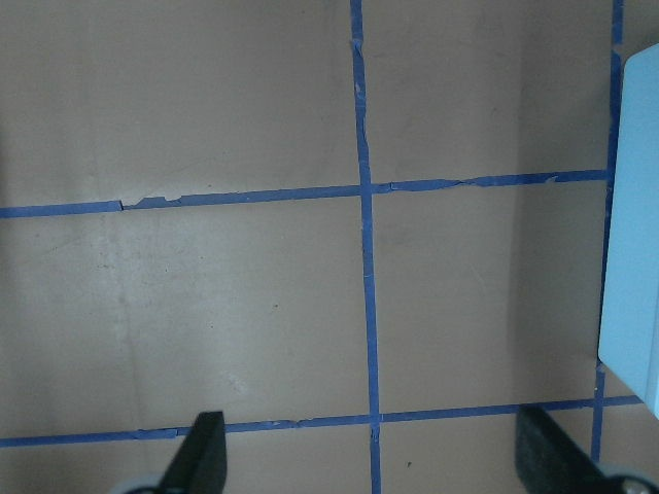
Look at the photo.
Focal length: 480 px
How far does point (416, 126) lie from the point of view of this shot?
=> 445 mm
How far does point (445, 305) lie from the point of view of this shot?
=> 479 mm
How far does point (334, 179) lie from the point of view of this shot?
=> 453 mm
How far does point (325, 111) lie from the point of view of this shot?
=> 440 mm
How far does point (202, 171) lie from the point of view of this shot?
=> 448 mm
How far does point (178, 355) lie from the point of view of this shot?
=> 483 mm
